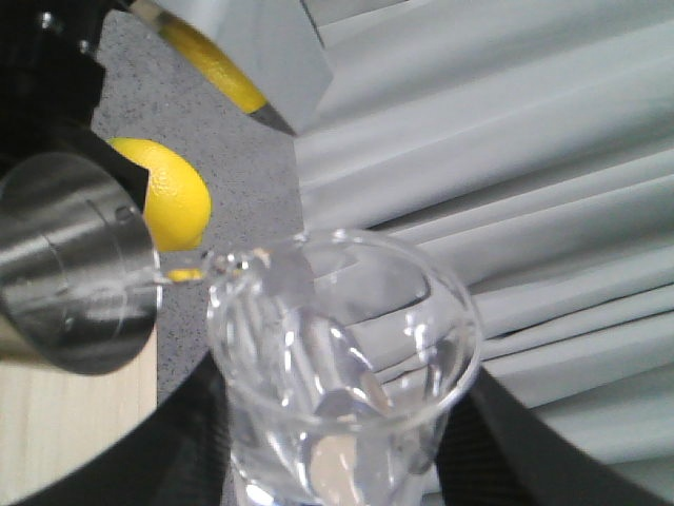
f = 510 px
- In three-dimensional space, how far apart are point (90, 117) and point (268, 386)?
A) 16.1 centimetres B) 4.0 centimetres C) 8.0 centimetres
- C
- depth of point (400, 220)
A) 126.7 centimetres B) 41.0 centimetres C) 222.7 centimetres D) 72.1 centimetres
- D
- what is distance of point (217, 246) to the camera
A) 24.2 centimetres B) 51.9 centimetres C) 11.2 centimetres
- B
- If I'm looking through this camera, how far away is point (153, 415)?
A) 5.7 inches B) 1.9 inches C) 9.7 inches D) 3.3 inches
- D
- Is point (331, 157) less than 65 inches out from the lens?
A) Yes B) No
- A
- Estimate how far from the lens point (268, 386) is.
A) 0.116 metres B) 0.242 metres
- A
